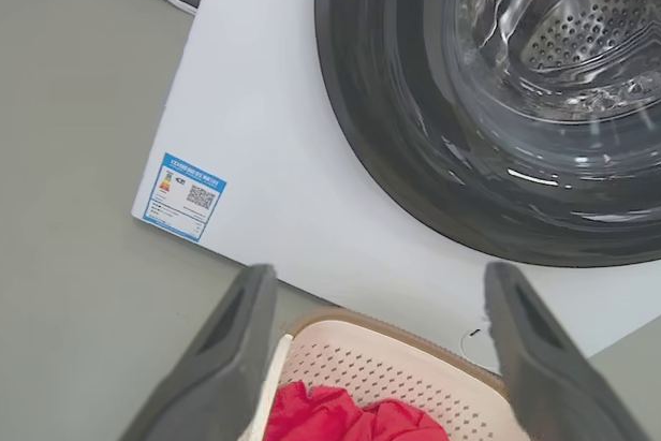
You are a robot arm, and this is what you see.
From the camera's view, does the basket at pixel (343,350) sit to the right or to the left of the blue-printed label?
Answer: Right
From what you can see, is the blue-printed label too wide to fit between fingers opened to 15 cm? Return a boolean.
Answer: False
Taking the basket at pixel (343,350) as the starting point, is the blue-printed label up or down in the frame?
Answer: Up
